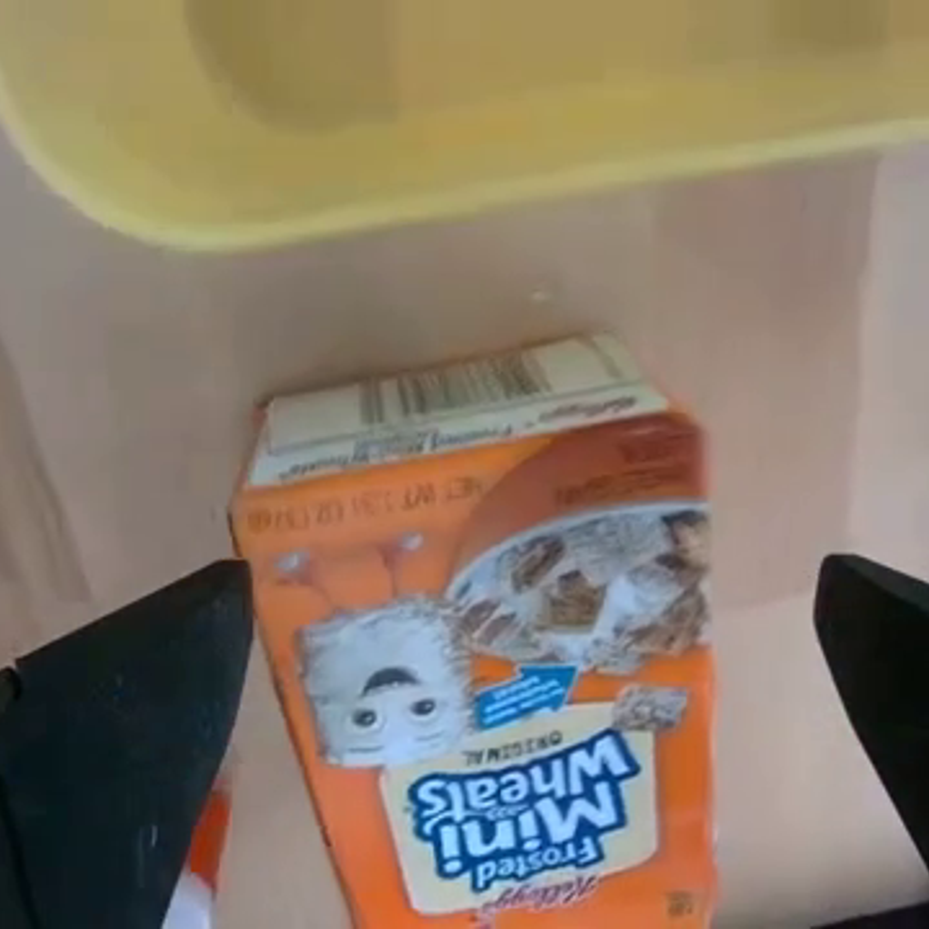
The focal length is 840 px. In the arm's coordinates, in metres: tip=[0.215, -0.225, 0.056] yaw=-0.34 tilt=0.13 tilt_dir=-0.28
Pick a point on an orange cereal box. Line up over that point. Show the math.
Orange cereal box: at (481, 643)
Going straight down, the gripper lands at: (522, 529)
Gap right in the picture ≈ -0.006 m
Gap up in the picture ≈ -0.021 m
Picture right, in the arm's axes = (cos(yaw), sin(yaw)) = (cos(-0.34), sin(-0.34)) = (0.943, -0.333)
Picture up, in the arm's axes = (-sin(yaw), cos(yaw)) = (0.333, 0.943)
Move = gap right · picture right + gap up · picture up = -0.006 · (0.943, -0.333) + (-0.021) · (0.333, 0.943) = (-0.013, -0.018) m
New position = tip + move = (0.215, -0.225) + (-0.013, -0.018) = (0.202, -0.243) m
Distance to move = √((-0.013)² + (-0.018)²) = 0.022 m
Lined up before the move (within 0.02 m)? 0.022 ≥ 0.02, so no
